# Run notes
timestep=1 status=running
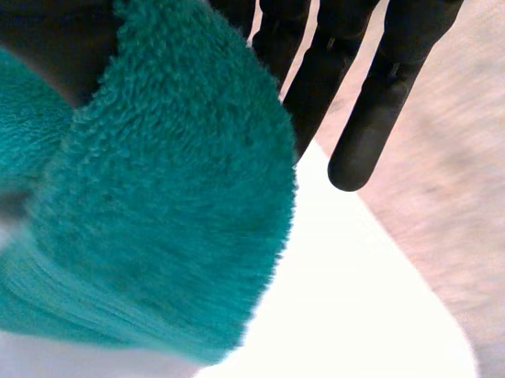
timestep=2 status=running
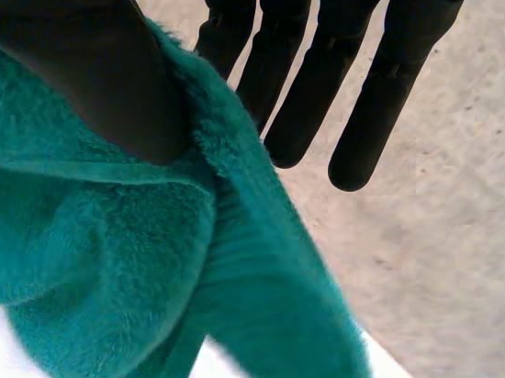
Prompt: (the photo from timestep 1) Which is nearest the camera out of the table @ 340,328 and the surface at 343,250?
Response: The table @ 340,328.

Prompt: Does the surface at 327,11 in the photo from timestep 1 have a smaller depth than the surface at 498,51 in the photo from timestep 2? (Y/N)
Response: Y.

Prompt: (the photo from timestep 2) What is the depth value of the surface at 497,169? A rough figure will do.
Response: Approx. 52 cm.

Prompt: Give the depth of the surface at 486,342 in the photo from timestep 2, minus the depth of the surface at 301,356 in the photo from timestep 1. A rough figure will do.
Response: 27 cm.

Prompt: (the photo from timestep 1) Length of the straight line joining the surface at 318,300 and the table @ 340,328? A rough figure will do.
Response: Approx. 3 cm.

